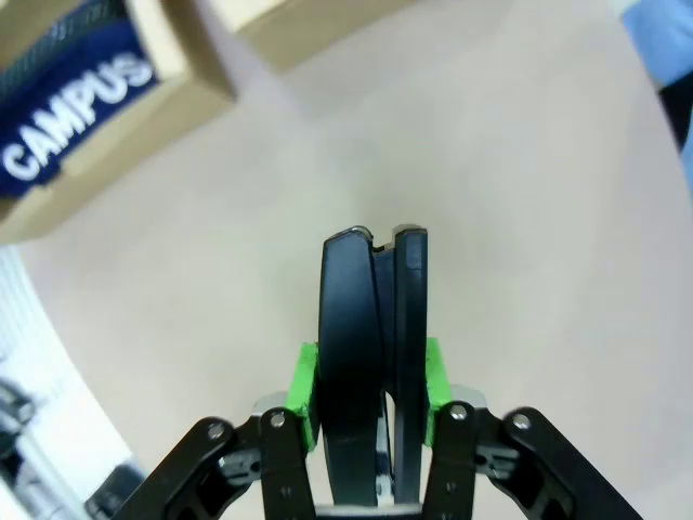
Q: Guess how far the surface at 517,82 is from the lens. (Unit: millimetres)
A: 250 mm
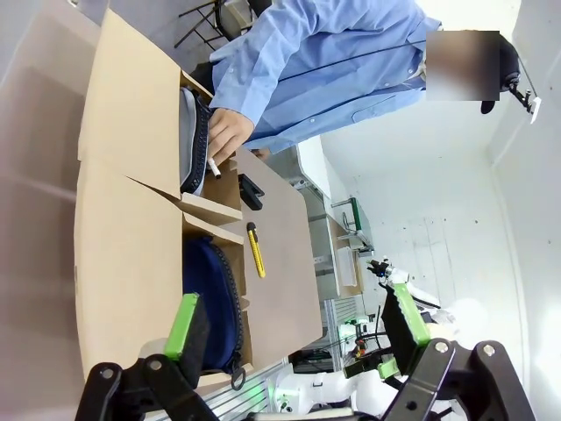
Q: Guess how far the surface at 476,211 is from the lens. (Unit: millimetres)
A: 3280 mm
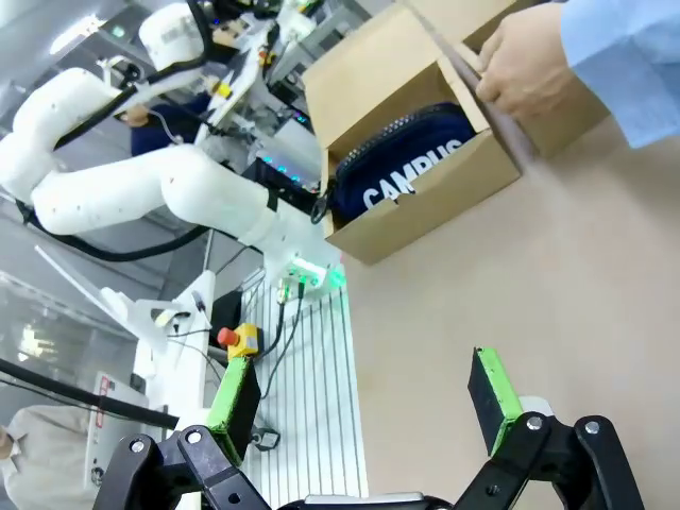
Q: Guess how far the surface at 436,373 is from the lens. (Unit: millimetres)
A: 331 mm
